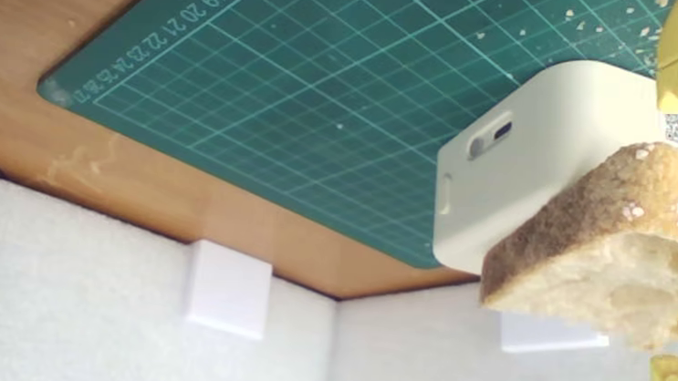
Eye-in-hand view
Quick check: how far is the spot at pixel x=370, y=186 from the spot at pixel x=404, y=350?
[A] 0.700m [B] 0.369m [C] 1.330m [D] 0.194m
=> D
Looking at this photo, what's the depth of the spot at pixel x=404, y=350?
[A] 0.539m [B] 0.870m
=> A
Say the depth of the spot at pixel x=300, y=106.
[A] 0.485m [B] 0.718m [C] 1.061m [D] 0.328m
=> D
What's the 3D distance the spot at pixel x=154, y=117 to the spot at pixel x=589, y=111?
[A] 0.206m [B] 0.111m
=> A
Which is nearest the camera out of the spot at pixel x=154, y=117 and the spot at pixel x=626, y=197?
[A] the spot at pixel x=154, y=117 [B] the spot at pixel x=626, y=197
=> B
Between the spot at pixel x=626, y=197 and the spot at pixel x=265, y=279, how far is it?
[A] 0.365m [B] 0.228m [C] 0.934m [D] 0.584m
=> A
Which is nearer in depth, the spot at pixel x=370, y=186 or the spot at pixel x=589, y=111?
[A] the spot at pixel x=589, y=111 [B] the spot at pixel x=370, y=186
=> A
